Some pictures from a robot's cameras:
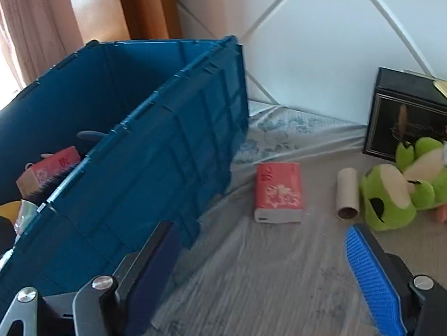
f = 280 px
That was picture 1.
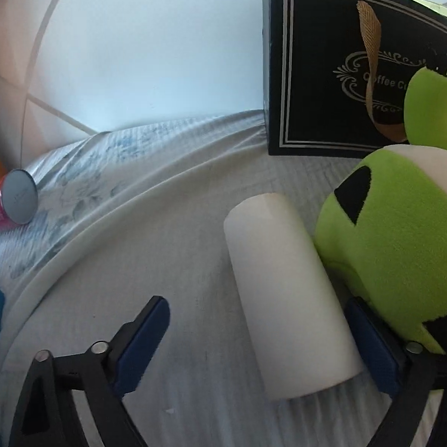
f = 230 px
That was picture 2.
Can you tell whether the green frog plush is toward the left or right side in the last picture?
right
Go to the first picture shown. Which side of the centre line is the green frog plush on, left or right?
right
